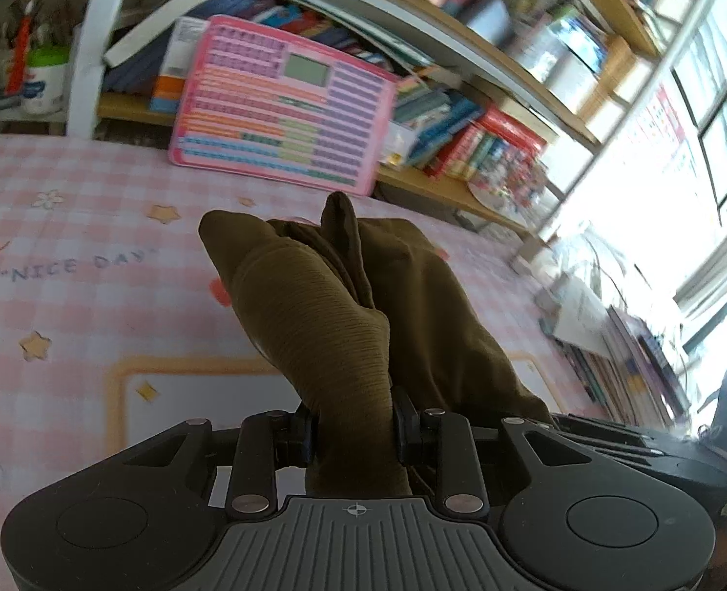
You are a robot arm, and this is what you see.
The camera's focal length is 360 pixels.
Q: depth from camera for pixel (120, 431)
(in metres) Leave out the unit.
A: 0.182
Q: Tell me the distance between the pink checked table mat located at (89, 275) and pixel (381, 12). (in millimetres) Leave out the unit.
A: 575
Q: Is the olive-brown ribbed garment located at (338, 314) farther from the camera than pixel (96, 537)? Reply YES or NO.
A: YES.
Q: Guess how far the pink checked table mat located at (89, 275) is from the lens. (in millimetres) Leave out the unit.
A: 243
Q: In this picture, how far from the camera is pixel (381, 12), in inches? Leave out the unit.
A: 18.9
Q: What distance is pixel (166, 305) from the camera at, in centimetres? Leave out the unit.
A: 26.6
